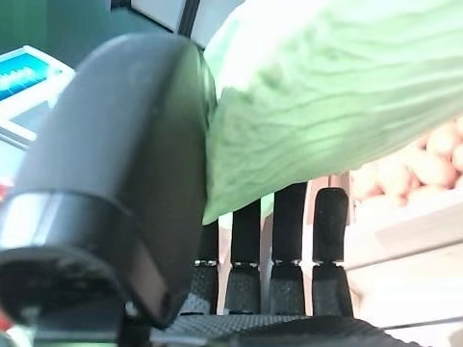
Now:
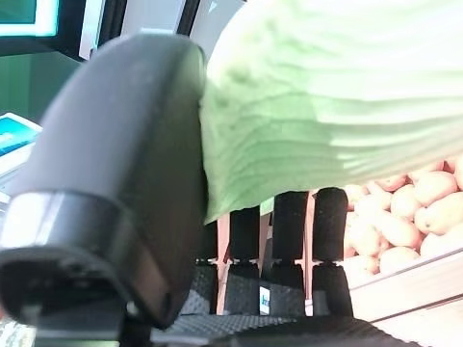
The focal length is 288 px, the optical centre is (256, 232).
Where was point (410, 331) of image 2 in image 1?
[437, 272]
